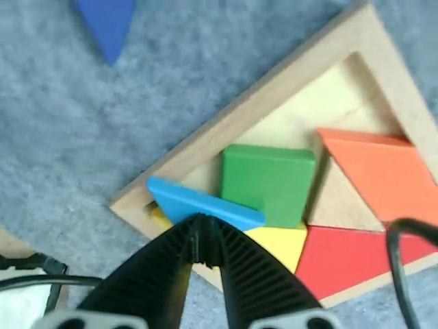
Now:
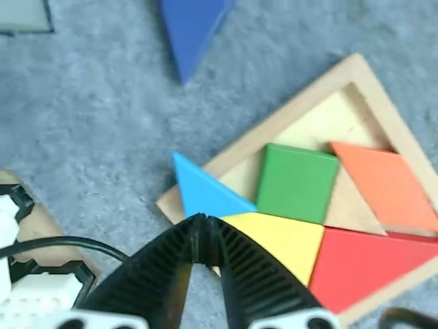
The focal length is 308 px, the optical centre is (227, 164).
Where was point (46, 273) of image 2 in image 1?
[13, 267]
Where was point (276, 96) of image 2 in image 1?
[250, 71]
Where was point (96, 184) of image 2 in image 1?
[36, 187]
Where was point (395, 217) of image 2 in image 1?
[396, 213]
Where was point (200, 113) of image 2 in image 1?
[145, 101]
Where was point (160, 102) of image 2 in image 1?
[88, 87]
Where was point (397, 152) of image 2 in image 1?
[409, 141]
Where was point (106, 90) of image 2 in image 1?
[11, 76]
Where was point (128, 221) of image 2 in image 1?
[85, 221]
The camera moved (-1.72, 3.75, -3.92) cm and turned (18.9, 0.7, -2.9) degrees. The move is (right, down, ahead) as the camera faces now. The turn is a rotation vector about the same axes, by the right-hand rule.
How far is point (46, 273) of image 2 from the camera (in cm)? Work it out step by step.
Same point in image 1: (13, 267)
Lens distortion: small
Corrected for the turn = (13, 267) rotated by (-18.9, -0.7, 2.9) degrees = (-42, 387)
Disparity in y = 387 - 273 = 114 px
Pixels from centre = 387 - 164 = 223 px
Depth = (focal length * move down - pixels from centre * move ahead) / disparity = (308 * 3.75 - 223 * (-3.92)) / 114 = (1155 - (-874.16)) / 114 = 2029.16 / 114 = 17.8 cm
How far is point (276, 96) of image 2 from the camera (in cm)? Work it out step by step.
Same point in image 1: (250, 71)
Lens distortion: small
Corrected for the turn = (250, 71) rotated by (-18.9, -0.7, 2.9) degrees = (247, 176)
Disparity in y = 176 - 96 = 80 px
Pixels from centre = 176 - 164 = 12 px
Depth = (focal length * move down - pixels from centre * move ahead) / disparity = (308 * 3.75 - 12 * (-3.92)) / 80 = (1155 - (-47.04)) / 80 = 1202.04 / 80 = 15.0 cm
